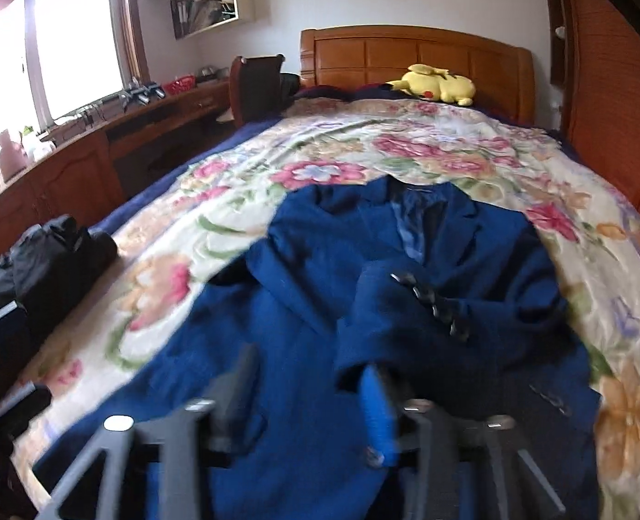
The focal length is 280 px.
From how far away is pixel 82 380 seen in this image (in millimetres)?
257

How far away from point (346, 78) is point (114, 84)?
56.38 inches

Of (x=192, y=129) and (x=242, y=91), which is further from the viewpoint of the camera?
(x=192, y=129)

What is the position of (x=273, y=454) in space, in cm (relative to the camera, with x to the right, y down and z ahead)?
(-3.5, 15.2, 19.0)

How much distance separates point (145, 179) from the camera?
125.5 cm

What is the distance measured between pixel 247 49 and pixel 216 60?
0.27m

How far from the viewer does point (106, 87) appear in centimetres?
115.1

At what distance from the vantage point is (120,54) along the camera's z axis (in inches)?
44.09

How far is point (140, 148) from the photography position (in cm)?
117.4

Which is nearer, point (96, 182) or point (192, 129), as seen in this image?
point (96, 182)

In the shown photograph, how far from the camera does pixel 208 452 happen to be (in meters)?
0.06

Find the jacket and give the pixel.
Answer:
(312,288)

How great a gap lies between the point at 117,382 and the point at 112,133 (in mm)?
1238

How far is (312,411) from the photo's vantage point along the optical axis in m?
0.23

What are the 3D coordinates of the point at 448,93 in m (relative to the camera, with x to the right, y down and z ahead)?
(0.653, -0.843, 1.187)

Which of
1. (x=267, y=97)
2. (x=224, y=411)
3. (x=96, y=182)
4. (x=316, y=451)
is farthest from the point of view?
(x=267, y=97)

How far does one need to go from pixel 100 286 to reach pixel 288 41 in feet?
6.10

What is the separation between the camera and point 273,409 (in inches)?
8.82
